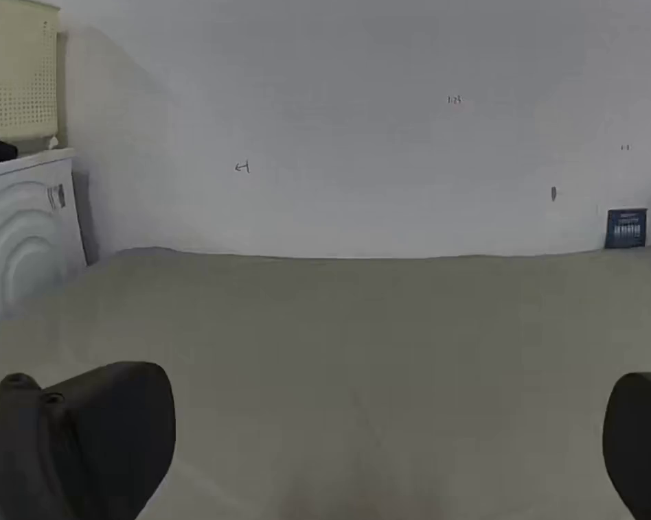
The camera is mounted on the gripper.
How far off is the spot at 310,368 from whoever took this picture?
It's 25.8in away.

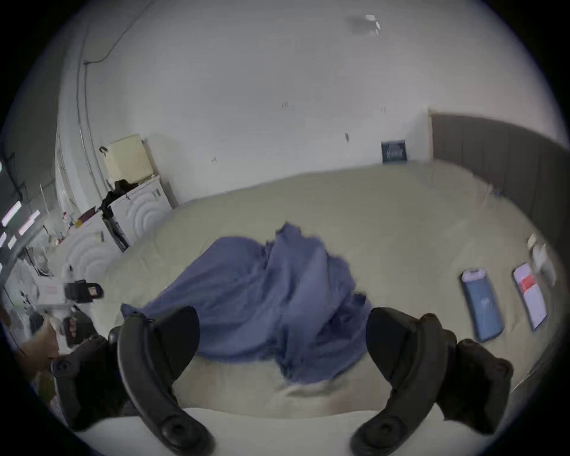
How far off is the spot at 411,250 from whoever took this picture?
It's 12.0in away.

